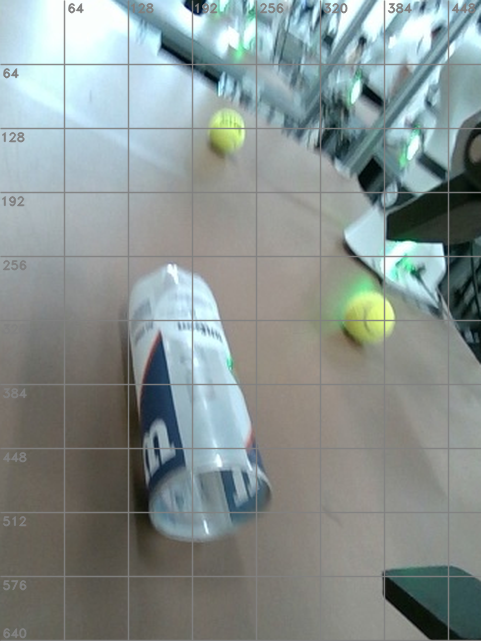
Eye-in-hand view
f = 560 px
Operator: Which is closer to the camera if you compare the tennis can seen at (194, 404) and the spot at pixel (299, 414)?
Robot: Looks like the tennis can seen at (194, 404).
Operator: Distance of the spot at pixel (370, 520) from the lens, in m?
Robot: I'd estimate 0.456 meters.
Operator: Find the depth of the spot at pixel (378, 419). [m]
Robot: 0.608 meters, roughly.
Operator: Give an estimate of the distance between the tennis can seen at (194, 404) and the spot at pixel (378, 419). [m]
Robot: They're about 0.328 meters apart.
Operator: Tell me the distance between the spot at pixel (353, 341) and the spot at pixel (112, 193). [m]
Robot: I get 0.355 meters.
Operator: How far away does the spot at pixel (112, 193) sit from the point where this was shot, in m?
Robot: About 0.665 meters from the camera.
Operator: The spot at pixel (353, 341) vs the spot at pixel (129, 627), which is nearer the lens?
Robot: The spot at pixel (129, 627).
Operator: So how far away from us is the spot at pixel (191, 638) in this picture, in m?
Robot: Its depth is about 0.281 meters.
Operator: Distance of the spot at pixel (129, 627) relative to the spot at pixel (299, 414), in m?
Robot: ~0.286 meters
